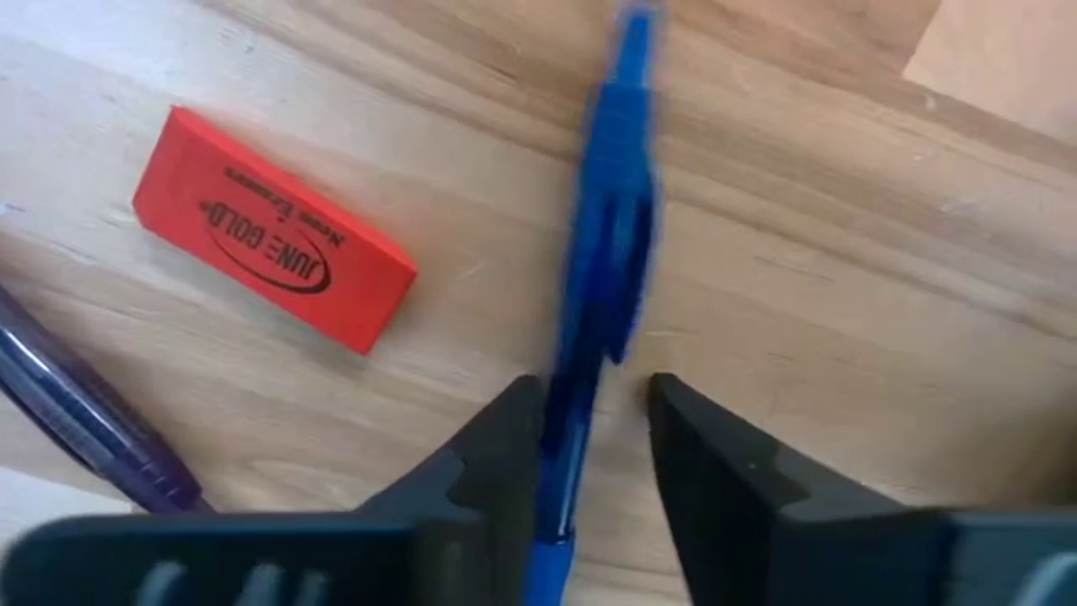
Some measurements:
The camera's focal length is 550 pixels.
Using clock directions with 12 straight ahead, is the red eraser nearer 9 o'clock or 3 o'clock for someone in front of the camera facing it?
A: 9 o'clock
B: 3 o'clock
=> B: 3 o'clock
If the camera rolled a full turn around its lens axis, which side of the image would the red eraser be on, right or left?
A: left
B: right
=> A: left
